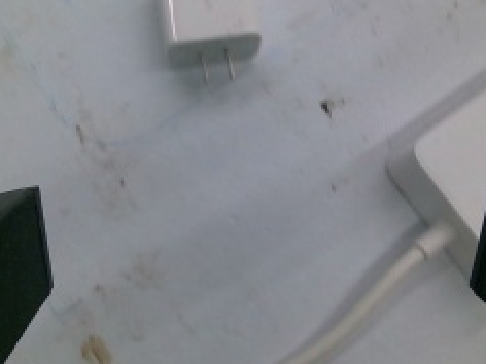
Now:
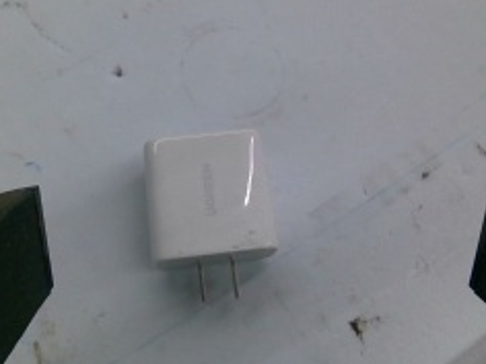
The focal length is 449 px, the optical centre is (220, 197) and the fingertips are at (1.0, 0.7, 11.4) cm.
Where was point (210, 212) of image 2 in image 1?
[207, 8]
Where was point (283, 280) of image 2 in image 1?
[267, 75]
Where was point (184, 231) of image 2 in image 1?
[187, 22]
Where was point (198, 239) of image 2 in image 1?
[198, 28]
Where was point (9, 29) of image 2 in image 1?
out of view
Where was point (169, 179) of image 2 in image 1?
out of view
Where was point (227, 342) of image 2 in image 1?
[226, 120]
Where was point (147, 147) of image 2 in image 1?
out of view
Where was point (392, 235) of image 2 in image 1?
[354, 39]
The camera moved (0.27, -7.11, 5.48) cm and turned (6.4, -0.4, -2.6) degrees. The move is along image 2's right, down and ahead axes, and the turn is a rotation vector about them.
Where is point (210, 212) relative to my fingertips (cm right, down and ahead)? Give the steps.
In image 1: (207, 8)
Lens distortion: small
Corrected for the turn = (207, 8) rotated by (-6.4, 0.4, 2.6) degrees = (218, 64)
Parallax in y = 64 - 212 = -148 px
Pixels from centre = 64 - 197 = -133 px
Depth = (focal length · move down - pixels from centre · move ahead) / parallax = (449 · (-7.11) - (-133) · 5.48) / (-148) = (-3192.39 - (-728.84)) / (-148) = -2463.55 / (-148) = 16.6 cm
Right of the camera = (x - centre x) · depth / focal length = (210 - 220) · 16.6 / 449 = -0.4 cm
Down from the camera = (y - centre y) · depth / focal length = (212 - 197) · 16.6 / 449 = 0.6 cm
From the fingertips = (right, down, depth) - fingertips = (-0.4, 0.6, 16.6) - (1.0, 0.7, 11.4) = (-1.4, -0.1, 5.2) cm
Is that point where the fingertips would close? no
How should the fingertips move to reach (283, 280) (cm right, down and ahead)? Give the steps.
In image 1: (267, 75)
Lens distortion: small
Corrected for the turn = (267, 75) rotated by (-6.4, 0.4, 2.6) degrees = (273, 130)
Parallax in y = 130 - 280 = -150 px
Pixels from centre = 130 - 197 = -67 px
Depth = (focal length · move down - pixels from centre · move ahead) / parallax = (449 · (-7.11) - (-67) · 5.48) / (-150) = (-3192.39 - (-367.16)) / (-150) = -2825.23 / (-150) = 18.8 cm
Right of the camera = (x - centre x) · depth / focal length = (283 - 220) · 18.8 / 449 = 2.6 cm
Down from the camera = (y - centre y) · depth / focal length = (280 - 197) · 18.8 / 449 = 3.5 cm
From the fingertips = (right, down, depth) - fingertips = (2.6, 3.5, 18.8) - (1.0, 0.7, 11.4) = (1.6, 2.8, 7.4) cm
Is that point where the fingertips would close? no
